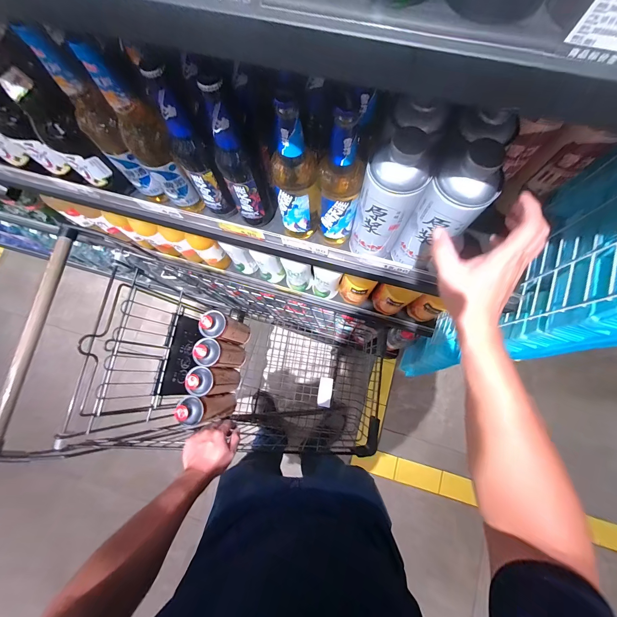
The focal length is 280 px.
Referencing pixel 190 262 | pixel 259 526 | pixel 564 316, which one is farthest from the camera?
pixel 190 262

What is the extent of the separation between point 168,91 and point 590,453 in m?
2.252

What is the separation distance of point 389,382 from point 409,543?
0.575 meters

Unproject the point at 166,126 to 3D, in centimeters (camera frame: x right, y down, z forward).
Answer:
(-19.4, -24.9, 38.4)

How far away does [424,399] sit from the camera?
1201mm

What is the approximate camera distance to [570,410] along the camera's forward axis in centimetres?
160.2

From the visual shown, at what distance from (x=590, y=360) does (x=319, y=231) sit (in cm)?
187.5

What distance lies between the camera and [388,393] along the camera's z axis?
4.169ft

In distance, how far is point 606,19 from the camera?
5.84 inches

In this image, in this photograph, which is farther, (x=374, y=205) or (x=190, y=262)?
(x=190, y=262)

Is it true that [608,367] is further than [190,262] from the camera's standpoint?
Yes

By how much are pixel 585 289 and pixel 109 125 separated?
714 mm

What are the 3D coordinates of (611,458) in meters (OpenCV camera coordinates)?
(1.497, 0.741, 1.386)

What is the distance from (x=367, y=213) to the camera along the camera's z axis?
40.0cm

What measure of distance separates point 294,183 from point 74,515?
137.2 centimetres

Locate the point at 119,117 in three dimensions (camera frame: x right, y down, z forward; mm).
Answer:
(-262, -265, 389)

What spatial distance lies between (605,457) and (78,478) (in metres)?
2.391

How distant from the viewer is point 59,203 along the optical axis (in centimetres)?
77.7

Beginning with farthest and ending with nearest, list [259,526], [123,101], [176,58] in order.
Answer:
[259,526] > [123,101] > [176,58]

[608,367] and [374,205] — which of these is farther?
[608,367]

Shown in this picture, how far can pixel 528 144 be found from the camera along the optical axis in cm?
39.7

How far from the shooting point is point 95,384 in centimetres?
57.1

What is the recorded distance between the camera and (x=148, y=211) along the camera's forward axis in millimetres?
569
